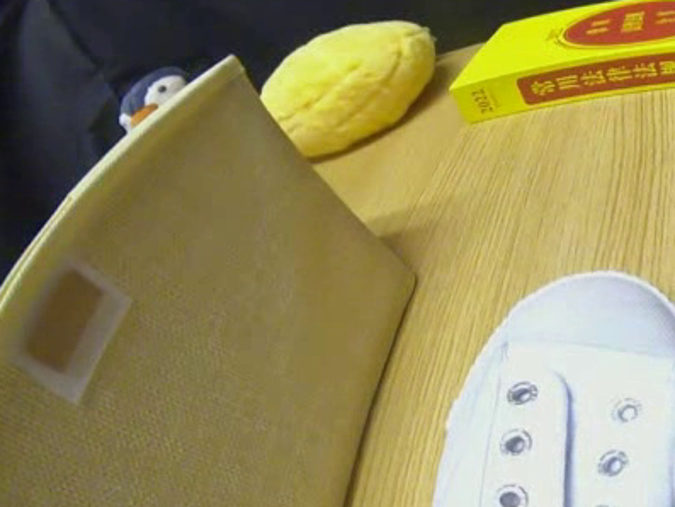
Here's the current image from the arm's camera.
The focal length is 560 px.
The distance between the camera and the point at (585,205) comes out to 0.277m.
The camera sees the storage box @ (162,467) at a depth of 0.169m.
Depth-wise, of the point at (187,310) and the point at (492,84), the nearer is the point at (187,310).
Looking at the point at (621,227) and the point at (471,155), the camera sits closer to the point at (621,227).
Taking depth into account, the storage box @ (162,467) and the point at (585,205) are 0.242m apart.
